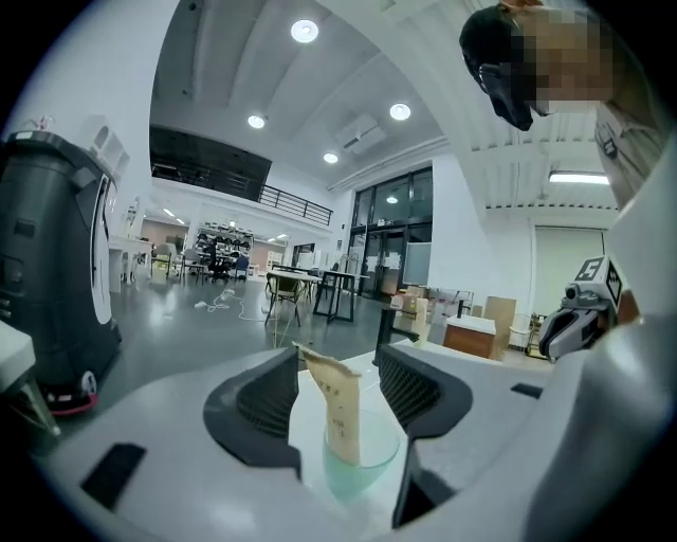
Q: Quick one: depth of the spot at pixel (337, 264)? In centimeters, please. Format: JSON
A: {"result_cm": 670.8}
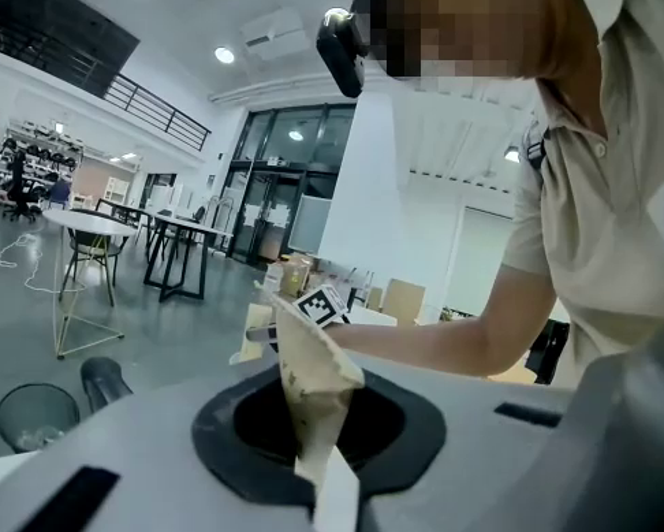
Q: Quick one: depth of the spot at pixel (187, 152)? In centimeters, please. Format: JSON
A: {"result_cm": 465.5}
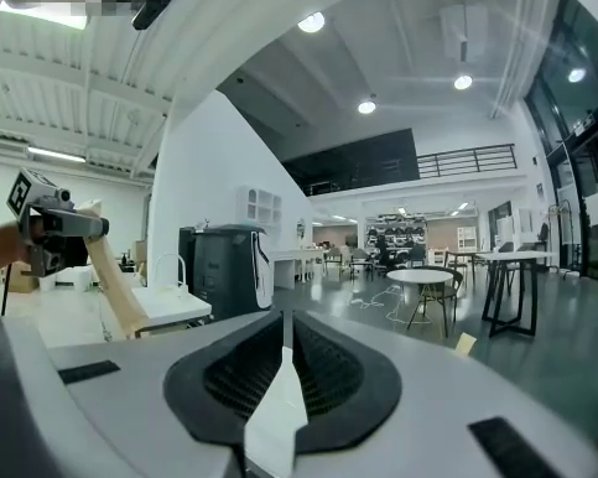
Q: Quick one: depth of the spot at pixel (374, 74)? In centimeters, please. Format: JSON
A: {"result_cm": 442.8}
